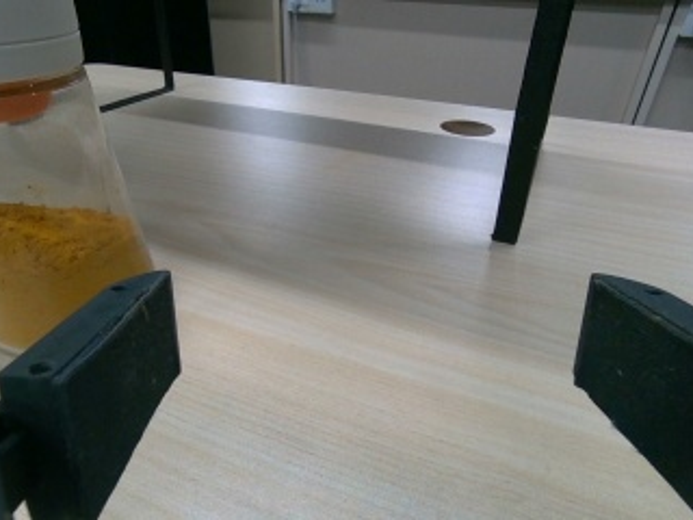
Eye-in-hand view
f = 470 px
Q: what depth is the point at column 626, row 135 at
Report lengths in millimetres. Number only.
A: 491
Q: Please report the distance between the lens and the point at column 414, row 57. Report lengths in millimetres. Number only.
A: 1436
Q: Identify the one closer to the camera: the point at column 254, row 460 or the point at column 644, row 432.
A: point at column 644, row 432
